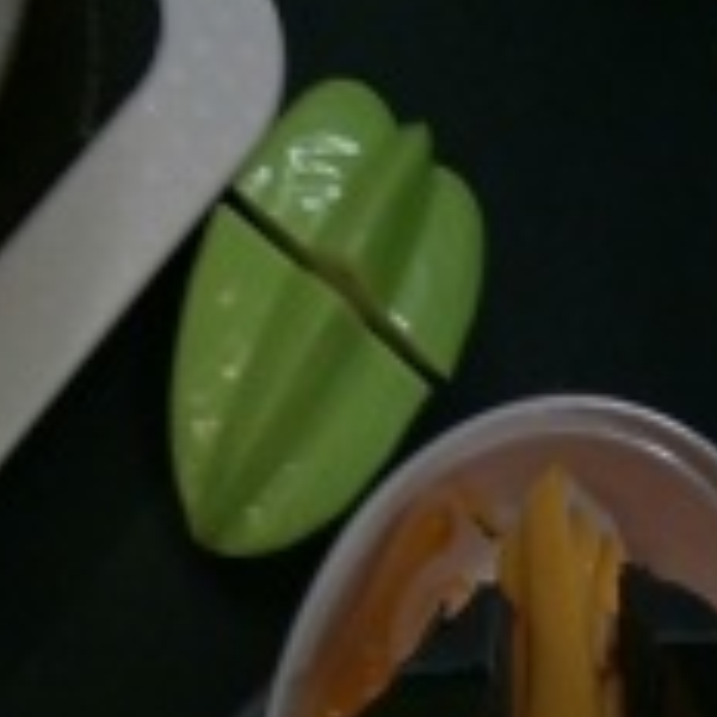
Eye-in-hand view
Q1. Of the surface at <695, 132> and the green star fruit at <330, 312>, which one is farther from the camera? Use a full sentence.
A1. From the camera's viewpoint, the farther of the green star fruit at <330, 312> and the surface at <695, 132> is the surface at <695, 132>.

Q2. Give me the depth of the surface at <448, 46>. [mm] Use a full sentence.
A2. The estimated depth of the surface at <448, 46> from the camera is 227 mm.

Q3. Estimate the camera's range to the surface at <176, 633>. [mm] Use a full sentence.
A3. The scene depth at the surface at <176, 633> is 206 mm.

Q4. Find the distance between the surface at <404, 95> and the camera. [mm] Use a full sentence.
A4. The scene depth at the surface at <404, 95> is 225 mm.

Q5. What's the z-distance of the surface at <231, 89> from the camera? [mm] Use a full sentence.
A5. The camera sees the surface at <231, 89> at a depth of 198 mm.

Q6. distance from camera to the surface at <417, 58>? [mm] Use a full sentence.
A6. The surface at <417, 58> appears at a camera distance of 226 mm.

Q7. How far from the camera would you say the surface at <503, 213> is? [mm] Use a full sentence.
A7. The surface at <503, 213> is at a depth of 224 mm.

